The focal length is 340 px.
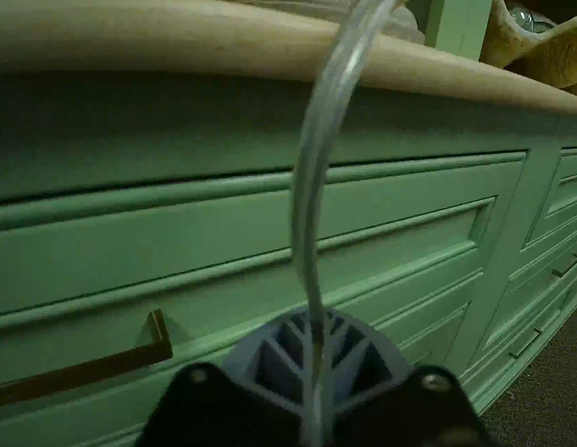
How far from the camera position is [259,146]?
0.434 ft

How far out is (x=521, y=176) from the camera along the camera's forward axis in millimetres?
294

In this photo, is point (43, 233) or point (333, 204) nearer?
point (43, 233)

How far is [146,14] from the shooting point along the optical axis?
0.075 metres

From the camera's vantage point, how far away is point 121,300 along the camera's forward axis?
0.137 m

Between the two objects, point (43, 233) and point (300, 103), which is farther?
point (300, 103)

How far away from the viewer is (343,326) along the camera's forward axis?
99mm

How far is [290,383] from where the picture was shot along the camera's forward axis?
81mm

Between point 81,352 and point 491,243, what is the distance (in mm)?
350

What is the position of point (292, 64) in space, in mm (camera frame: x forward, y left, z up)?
(101, -1, 49)

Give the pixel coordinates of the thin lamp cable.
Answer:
[309, 180]

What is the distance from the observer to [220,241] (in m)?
0.144

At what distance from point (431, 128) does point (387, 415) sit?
0.165 m

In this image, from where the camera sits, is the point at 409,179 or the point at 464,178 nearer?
the point at 409,179

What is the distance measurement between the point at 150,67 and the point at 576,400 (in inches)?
50.88

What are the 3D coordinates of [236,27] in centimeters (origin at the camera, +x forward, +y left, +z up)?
(8.7, 1.4, 5.3)

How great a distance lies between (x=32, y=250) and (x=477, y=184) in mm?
277

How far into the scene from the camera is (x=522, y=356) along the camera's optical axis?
848mm
